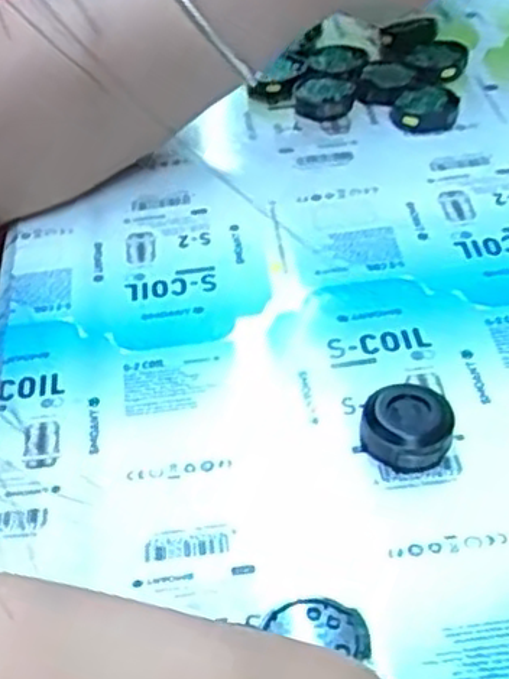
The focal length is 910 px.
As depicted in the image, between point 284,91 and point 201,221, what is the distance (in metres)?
0.113

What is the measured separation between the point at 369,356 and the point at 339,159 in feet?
0.453

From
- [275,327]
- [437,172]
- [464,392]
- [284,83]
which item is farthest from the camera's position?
[284,83]

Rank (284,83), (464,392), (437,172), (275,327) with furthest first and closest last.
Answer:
(284,83)
(437,172)
(275,327)
(464,392)

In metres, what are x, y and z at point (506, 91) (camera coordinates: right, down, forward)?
(0.126, -0.123, 0.482)

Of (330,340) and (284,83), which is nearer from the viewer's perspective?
(330,340)

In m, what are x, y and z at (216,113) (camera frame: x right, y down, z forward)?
(-0.020, -0.113, 0.477)

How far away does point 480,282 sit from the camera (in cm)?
36.8

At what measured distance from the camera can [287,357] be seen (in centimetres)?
34.2

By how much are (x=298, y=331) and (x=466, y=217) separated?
0.334ft

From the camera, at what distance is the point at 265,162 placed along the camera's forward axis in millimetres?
450

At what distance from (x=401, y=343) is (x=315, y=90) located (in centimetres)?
18.4

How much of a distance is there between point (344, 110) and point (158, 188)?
0.106 meters

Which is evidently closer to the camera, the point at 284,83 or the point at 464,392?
the point at 464,392

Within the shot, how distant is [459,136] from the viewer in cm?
45.4

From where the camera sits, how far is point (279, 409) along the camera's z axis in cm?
32.2

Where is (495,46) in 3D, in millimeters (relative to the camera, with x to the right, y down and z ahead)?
(129, -156, 521)

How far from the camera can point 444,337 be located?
1.132ft

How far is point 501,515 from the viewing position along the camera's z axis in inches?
10.88

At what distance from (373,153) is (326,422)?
17.7cm

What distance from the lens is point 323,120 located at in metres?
0.467

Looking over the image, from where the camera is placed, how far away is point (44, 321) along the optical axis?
36.5 centimetres
